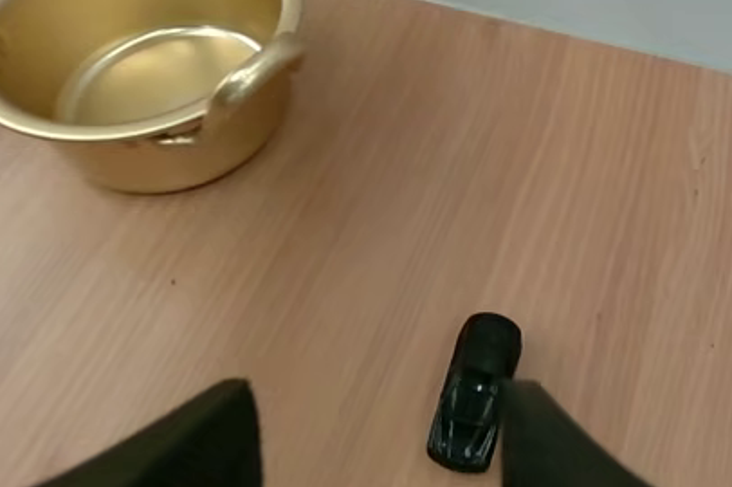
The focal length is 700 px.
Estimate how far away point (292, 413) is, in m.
0.302
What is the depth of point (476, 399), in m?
0.287
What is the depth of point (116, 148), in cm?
31.3
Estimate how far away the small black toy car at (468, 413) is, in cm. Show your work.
Physical size ~ 6.7 cm
Edge pixels: (453, 469), (497, 315)
Apparent size = sqrt((497 - 453)**2 + (469 - 315)**2) = 160 px
Depth = focal length * physical size / apparent size = 700 * 6.7 / 160 = 29.3 cm
